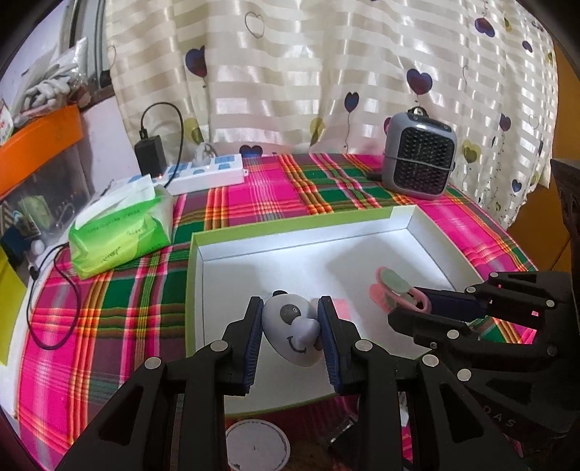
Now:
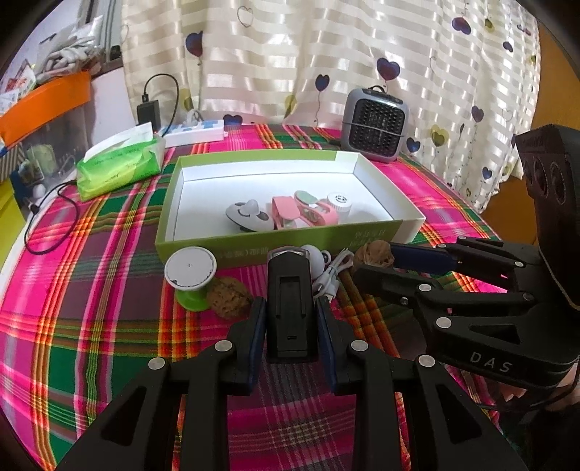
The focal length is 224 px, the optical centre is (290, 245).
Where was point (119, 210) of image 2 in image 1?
[127, 303]
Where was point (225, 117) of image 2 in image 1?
[242, 149]
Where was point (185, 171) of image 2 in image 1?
[203, 250]
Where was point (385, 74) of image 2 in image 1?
[417, 88]
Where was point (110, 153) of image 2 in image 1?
[105, 217]
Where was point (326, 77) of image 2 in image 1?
[356, 95]
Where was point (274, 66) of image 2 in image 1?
[294, 84]
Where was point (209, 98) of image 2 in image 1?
[221, 127]
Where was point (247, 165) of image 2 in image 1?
[284, 236]
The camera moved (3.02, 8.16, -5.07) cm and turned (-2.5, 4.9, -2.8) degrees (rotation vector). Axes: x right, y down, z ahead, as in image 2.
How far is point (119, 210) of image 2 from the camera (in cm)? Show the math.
Same point in image 1: (127, 303)
Lens distortion: too large to triangulate
Depth by eye ≈ 20.4 cm
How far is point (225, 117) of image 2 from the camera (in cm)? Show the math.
Same point in image 1: (242, 149)
Lens distortion: too large to triangulate
Depth by eye ≈ 43.7 cm
